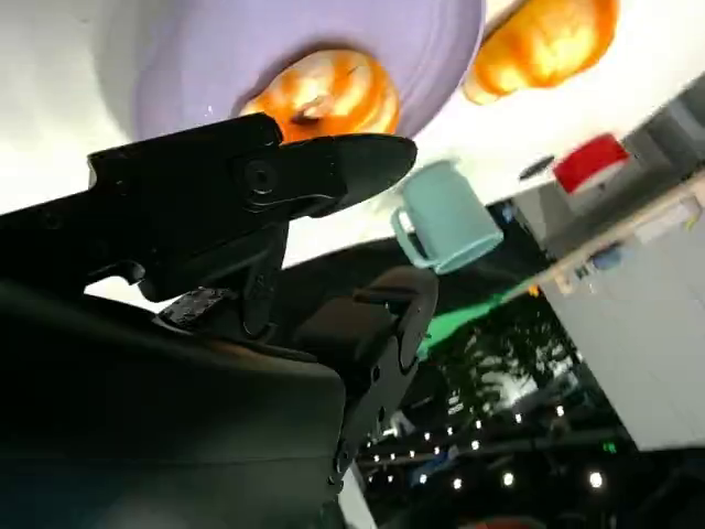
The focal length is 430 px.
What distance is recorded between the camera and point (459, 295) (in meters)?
0.973

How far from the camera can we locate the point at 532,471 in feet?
13.366

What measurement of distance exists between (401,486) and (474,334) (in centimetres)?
174.7

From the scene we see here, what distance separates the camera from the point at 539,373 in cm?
381.7

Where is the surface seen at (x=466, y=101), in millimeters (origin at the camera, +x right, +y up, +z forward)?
(94, 138, 356)

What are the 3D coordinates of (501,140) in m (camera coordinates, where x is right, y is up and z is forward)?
(0.162, 0.140, 0.468)

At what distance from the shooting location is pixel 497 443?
4231 mm

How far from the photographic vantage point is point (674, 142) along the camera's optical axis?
1.780 m

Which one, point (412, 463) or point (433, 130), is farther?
point (412, 463)

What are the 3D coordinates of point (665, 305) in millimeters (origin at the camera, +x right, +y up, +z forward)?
(1462, -173, 1995)

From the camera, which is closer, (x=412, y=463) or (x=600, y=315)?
(x=600, y=315)

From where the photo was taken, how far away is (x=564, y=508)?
152.87 inches

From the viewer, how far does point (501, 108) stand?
0.399m

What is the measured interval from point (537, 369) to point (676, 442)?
5.119 feet

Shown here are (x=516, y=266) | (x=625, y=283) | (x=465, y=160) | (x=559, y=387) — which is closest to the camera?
(x=465, y=160)

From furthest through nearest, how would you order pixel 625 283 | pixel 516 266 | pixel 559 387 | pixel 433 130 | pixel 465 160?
pixel 559 387 > pixel 625 283 > pixel 516 266 > pixel 465 160 > pixel 433 130

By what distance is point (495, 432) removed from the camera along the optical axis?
424.5cm

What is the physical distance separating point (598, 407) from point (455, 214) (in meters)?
4.182

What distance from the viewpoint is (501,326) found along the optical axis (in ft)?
12.817

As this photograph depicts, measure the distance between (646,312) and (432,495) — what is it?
10.130 feet

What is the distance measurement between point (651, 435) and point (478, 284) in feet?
7.019

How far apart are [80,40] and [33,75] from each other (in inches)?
1.02

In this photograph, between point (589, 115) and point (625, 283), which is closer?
point (589, 115)
